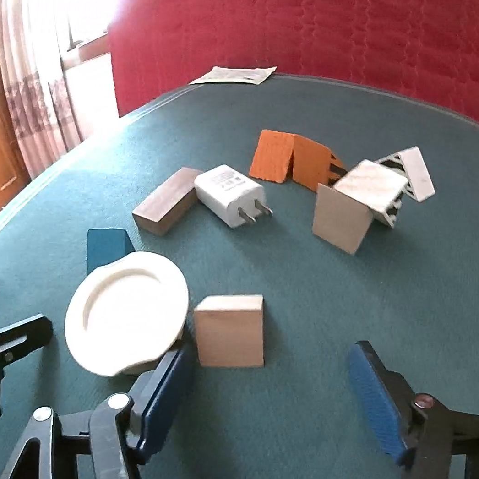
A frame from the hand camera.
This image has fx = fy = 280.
The span of the white charger from edge to edge is 3.0 cm.
The Euclidean distance from the light wooden cube at pixel [229, 323] to the white charger at pixel [229, 193] measures 8.2 cm.
From the camera's viewpoint, the farther of the white charger and the light wooden cube at pixel [229, 323] is the white charger.
